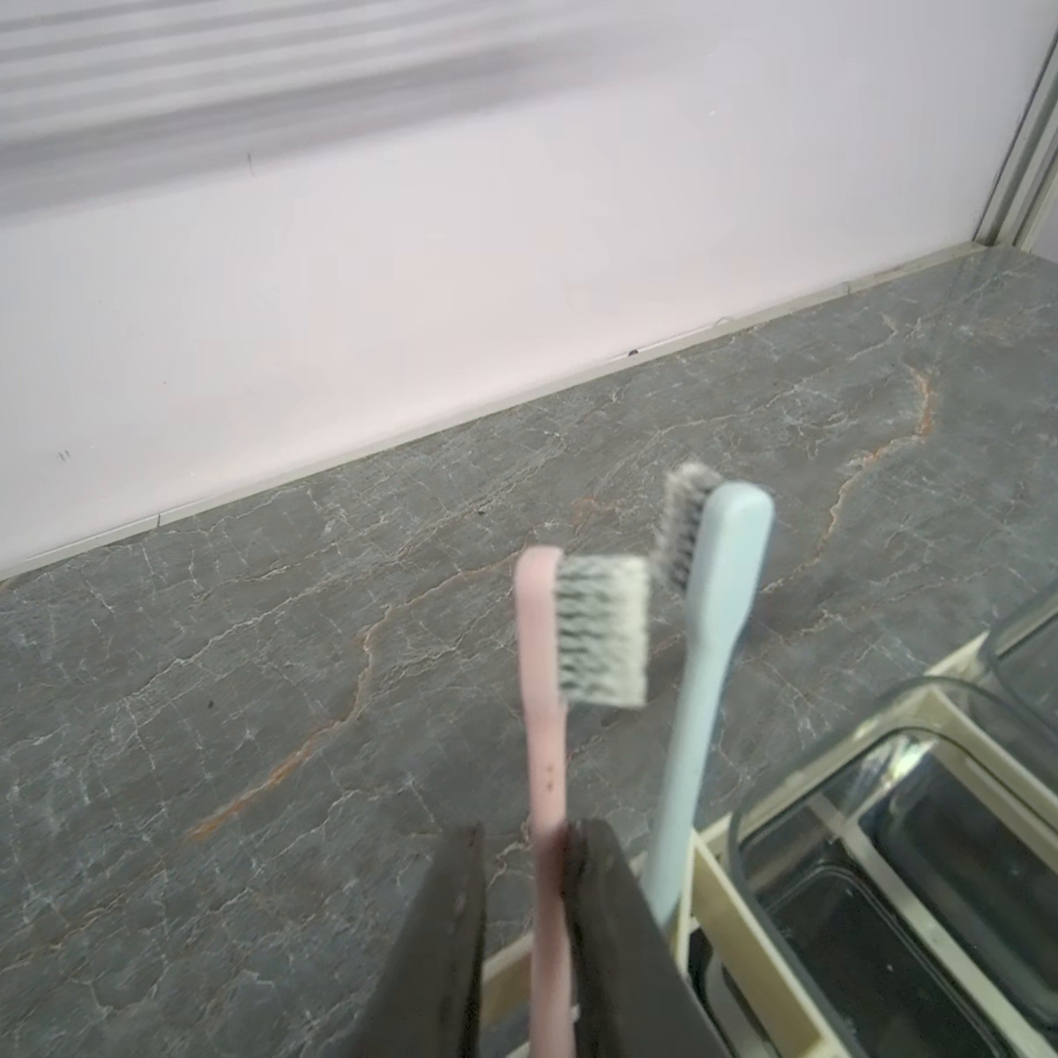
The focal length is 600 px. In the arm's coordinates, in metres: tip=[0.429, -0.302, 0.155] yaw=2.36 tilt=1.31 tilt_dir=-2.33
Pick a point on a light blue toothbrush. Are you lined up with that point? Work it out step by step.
Light blue toothbrush: pixel (715, 526)
Going straight down, the gripper lands at: (551, 1039)
Offset right in the image ≈ 0.032 m
Offset up in the image ≈ 0.027 m
Image right, in the arm's axes = (cos(yaw), sin(yaw)) = (cos(2.36), sin(2.36)) = (-0.710, 0.704)
Image up, in the arm's axes = (-sin(yaw), cos(yaw)) = (-0.704, -0.710)
Move = offset right * image right + offset up * image up = 0.032 * (-0.710, 0.704) + 0.027 * (-0.704, -0.710) = (-0.042, 0.003) m
Goal = tip + move = (0.429, -0.302) + (-0.042, 0.003) = (0.387, -0.299) m
Length of the move = sqrt((-0.042)^2 + 0.003^2) = 0.042 m
Lined up (within 0.02 m)? 0.042 >= 0.02, so no
